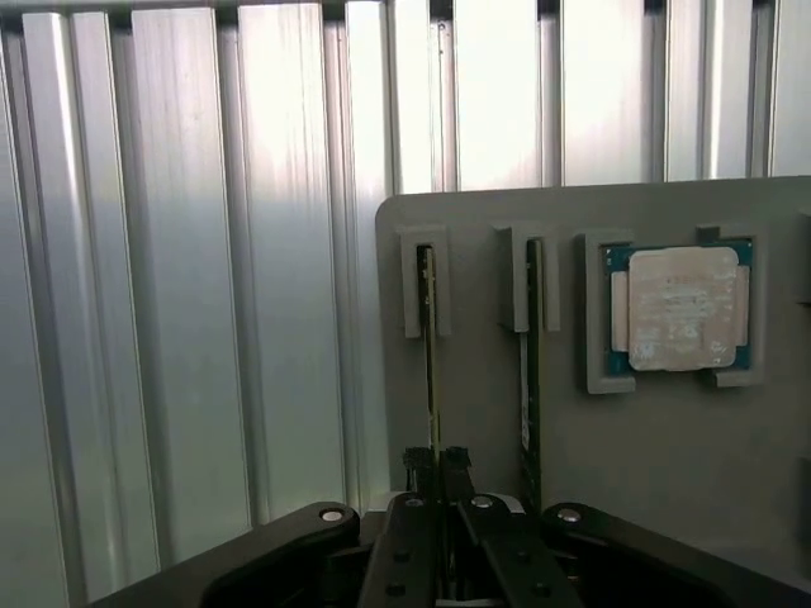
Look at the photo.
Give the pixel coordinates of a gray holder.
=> <660, 469>
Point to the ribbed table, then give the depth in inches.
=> <190, 318>, 7.7 in
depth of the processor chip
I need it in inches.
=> 6.8 in
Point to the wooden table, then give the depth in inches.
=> I don't see the wooden table anywhere in the frame.
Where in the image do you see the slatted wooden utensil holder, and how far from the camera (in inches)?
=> I'd need a view that shows the slatted wooden utensil holder, and this one doesn't.
